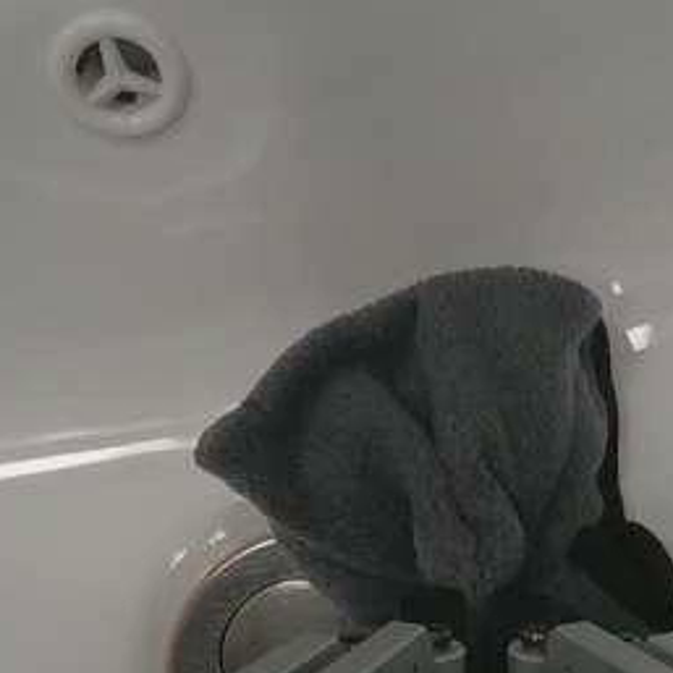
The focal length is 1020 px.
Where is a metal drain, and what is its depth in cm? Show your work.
Location: (124, 79)
Edges: (75, 117), (159, 34)
Size in the image = sqrt((159 - 75)^2 + (117 - 34)^2) = 118 px
Real size ≈ 2.6 cm
Distance = focal length * real size / size in the image = 1020 * 2.6 / 118 = 22.5 cm
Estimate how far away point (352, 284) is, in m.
0.245
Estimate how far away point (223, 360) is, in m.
0.252
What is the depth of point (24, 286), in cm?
24.2
